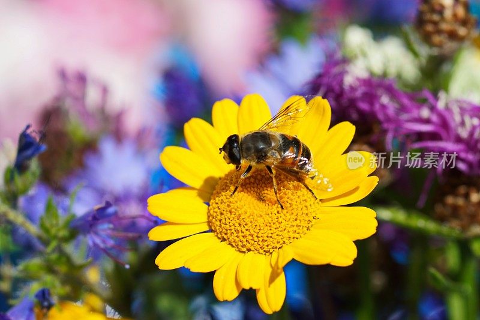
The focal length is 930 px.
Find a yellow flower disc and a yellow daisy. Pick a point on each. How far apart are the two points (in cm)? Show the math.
Yellow flower disc: pixel (261, 211), depth ≈ 14.4 cm
Yellow daisy: pixel (256, 206), depth ≈ 14.6 cm
Offset across the image ≈ 0.1 cm
Depth offset = 14.6 − 14.4 = 0.2 cm
Total distance = √(offset across the image² + depth offset²) = √(0.1² + 0.2²) = 0.2 cm
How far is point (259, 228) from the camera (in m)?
0.14
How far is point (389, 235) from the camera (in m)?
0.20
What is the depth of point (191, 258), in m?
0.14
